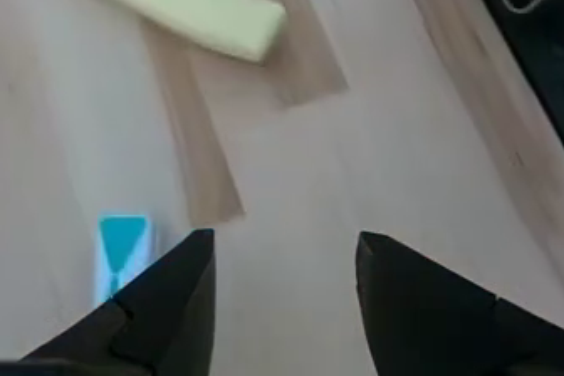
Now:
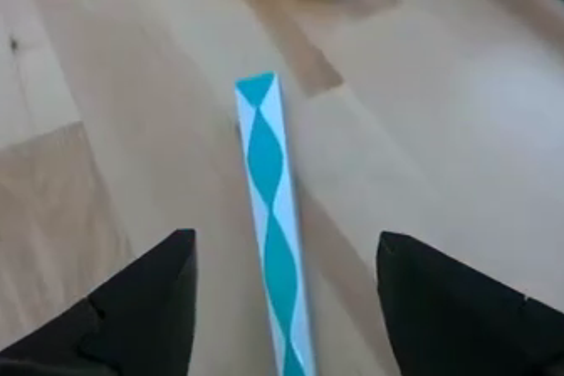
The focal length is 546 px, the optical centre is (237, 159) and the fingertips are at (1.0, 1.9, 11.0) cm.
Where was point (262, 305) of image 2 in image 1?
out of view
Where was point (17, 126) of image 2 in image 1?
out of view
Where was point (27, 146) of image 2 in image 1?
out of view
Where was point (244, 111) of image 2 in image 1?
[101, 267]
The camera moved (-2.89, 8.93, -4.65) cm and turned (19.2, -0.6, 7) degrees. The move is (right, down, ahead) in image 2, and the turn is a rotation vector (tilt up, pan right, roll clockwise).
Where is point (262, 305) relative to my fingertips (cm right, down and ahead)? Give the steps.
Match in image 1: out of view, so can't triangulate
Estimated depth ≈ 13.9 cm
Right of the camera = (x − centre x) × depth / focal length = (262 − 237) × 13.9 / 546 = 0.6 cm
Down from the camera = (y − centre y) × depth / focal length = (305 − 159) × 13.9 / 546 = 3.7 cm
From the fingertips = (right, down, depth) − fingertips = (0.6, 3.7, 13.9) − (1.0, 1.9, 11.0) = (-0.4, 1.8, 2.9) cm
Between the fingers? no
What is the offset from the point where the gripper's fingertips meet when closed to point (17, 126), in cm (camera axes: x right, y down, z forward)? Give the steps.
Match in image 1: out of view, so can't triangulate
Estimated depth ≈ 17.8 cm
Right of the camera = (x − centre x) × depth / focal length = (17 − 237) × 17.8 / 546 = -7.2 cm
Down from the camera = (y − centre y) × depth / focal length = (126 − 159) × 17.8 / 546 = -1.1 cm
From the fingertips = (right, down, depth) − fingertips = (-7.2, -1.1, 17.8) − (1.0, 1.9, 11.0) = (-8.2, -3.0, 6.8) cm
Between the fingers? no
